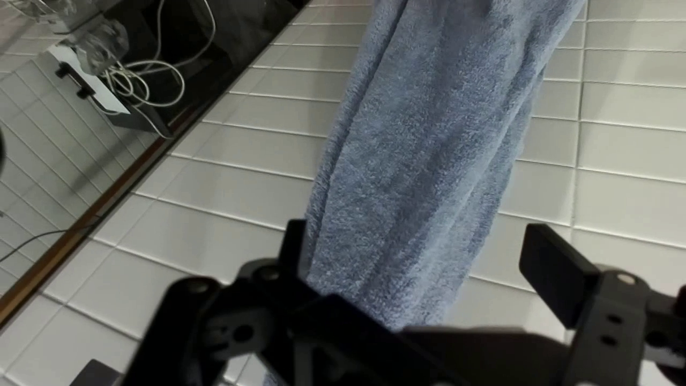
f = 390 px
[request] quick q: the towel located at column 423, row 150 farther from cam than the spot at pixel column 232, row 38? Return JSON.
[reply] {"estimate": false}
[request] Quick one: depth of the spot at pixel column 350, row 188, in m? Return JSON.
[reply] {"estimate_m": 0.274}
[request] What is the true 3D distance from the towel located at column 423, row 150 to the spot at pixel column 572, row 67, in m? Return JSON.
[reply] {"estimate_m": 0.330}
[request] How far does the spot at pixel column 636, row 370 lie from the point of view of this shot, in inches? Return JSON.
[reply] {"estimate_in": 2.9}
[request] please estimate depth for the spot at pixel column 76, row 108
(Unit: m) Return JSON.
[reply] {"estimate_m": 1.549}
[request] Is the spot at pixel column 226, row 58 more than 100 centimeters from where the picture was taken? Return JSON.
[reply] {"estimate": true}
